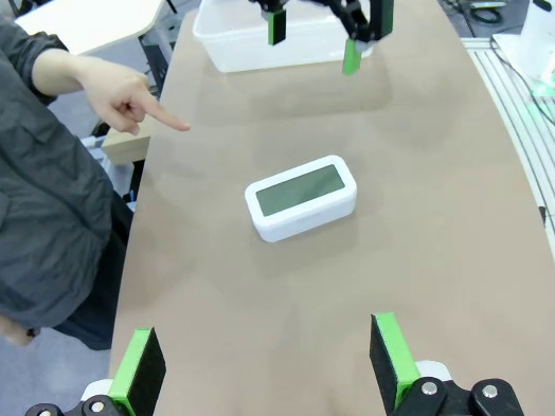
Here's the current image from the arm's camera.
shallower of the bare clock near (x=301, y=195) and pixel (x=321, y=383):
Pixel (x=321, y=383).
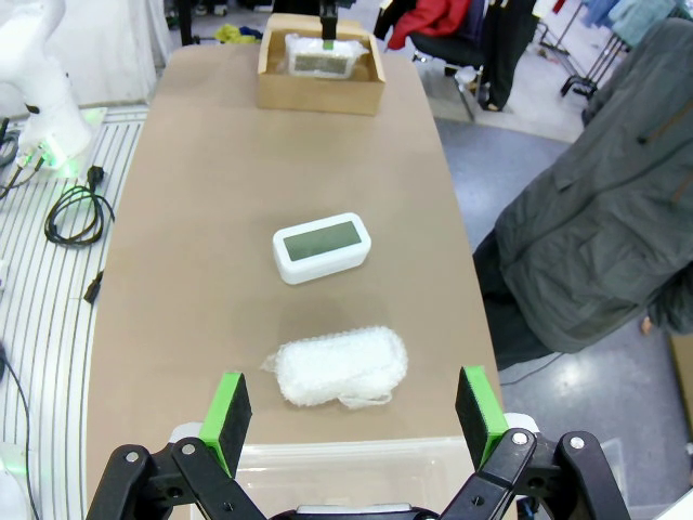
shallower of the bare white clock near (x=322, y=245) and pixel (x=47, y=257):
The bare white clock near (x=322, y=245).
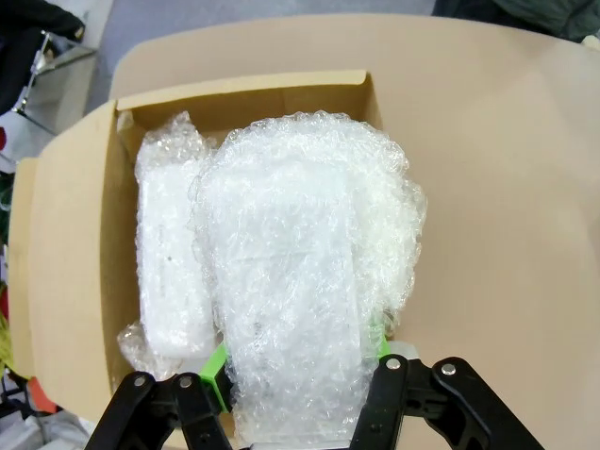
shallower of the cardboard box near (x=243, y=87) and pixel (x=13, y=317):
The cardboard box near (x=243, y=87).
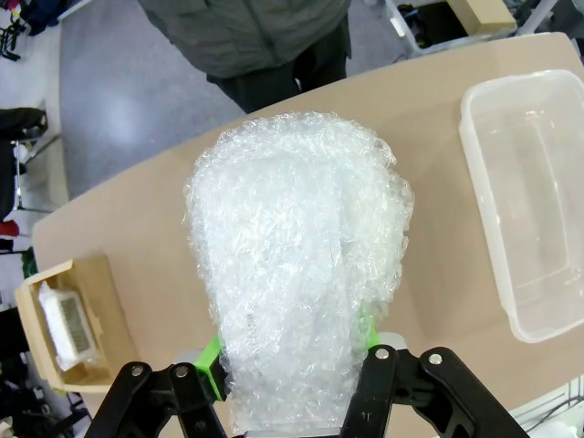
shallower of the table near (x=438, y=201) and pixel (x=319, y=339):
Pixel (x=319, y=339).
